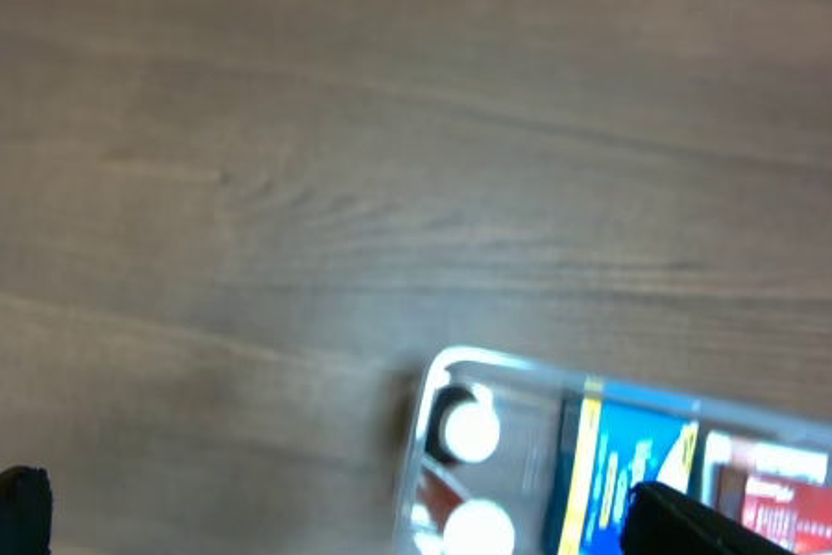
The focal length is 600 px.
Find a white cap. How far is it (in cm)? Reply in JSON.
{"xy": [477, 530], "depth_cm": 28.9}
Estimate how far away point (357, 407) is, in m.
0.432
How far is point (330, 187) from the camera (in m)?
0.457
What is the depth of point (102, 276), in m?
0.439
